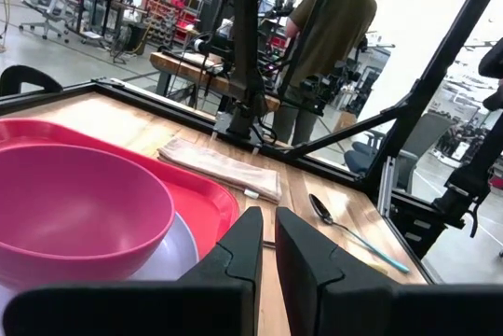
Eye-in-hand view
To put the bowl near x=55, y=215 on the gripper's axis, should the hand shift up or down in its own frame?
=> down
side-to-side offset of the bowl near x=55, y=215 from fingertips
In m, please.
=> 0.189 m to the left
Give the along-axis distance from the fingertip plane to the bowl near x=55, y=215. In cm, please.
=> 15.5 cm
